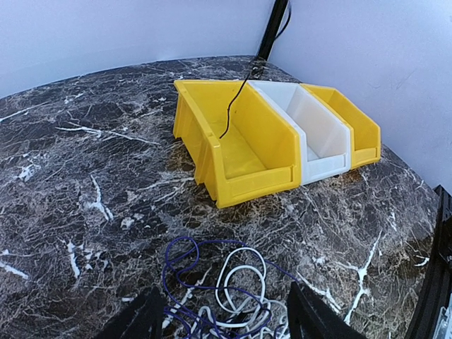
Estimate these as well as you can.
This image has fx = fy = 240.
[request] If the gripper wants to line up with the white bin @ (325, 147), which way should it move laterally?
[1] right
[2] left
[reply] 1
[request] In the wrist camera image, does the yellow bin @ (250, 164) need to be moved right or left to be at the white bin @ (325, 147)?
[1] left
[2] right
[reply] 2
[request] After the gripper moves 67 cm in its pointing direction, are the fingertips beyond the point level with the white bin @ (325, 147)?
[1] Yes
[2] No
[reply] 1
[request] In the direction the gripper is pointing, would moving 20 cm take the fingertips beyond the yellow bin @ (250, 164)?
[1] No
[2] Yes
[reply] 1
